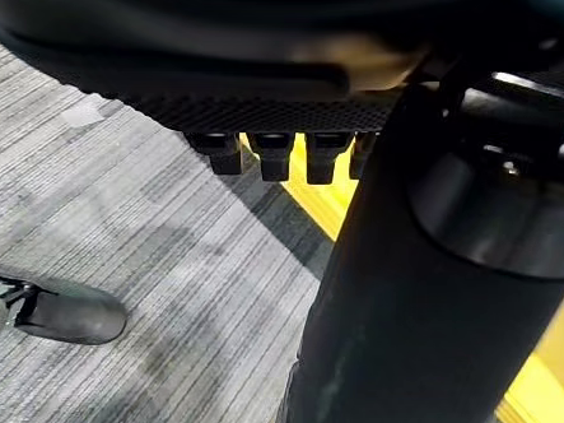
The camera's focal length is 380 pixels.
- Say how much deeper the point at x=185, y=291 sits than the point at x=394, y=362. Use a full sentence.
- The camera's distance to the point at x=185, y=291 is greater than its distance to the point at x=394, y=362 by 19.4 inches.
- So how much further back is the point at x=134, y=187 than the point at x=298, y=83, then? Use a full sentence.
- The front-to-back separation from the point at x=298, y=83 back to the point at x=134, y=187 is 19.9 inches.
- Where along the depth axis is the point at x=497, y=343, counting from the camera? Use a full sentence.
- From the lens, the point at x=497, y=343 is about 2.4 inches away.
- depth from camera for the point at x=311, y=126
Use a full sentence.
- From the lens, the point at x=311, y=126 is about 3.3 inches away.
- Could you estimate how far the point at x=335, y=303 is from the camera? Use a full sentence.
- The distance from the camera to the point at x=335, y=303 comes out to 2.8 inches.
